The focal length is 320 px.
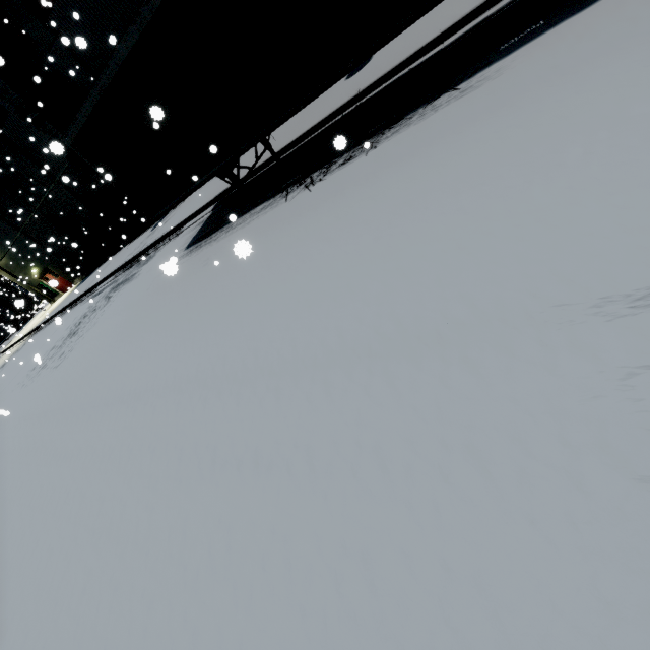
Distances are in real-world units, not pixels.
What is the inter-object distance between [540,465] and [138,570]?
3.48m

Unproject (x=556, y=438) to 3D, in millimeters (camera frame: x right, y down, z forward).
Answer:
(1248, 611, 1755)

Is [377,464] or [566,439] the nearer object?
[566,439]

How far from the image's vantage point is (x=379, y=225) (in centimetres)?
424

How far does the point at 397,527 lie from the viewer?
1.94 meters

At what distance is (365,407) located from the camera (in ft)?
8.56

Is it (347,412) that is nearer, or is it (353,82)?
(347,412)

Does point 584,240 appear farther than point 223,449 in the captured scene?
No

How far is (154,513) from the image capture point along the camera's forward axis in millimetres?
3342

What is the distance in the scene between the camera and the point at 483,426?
2012 millimetres

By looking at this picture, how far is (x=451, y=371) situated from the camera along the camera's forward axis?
2354 mm

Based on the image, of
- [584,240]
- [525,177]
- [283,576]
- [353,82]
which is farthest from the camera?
[353,82]

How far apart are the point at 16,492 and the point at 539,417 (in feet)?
28.6

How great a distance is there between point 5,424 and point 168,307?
27.2 feet

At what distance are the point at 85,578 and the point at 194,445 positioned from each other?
1630 millimetres

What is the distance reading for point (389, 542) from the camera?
1.92m

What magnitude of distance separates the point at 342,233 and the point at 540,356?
10.8 ft

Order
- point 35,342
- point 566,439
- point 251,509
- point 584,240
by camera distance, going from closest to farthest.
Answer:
point 566,439 < point 584,240 < point 251,509 < point 35,342

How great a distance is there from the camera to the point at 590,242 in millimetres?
2336

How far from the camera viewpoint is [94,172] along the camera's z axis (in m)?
16.6

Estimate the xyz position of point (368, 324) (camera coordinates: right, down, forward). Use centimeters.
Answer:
(42, 0, 319)

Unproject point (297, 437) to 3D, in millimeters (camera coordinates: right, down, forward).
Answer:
(-245, 983, 2848)

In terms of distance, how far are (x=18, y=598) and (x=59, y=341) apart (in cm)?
1435
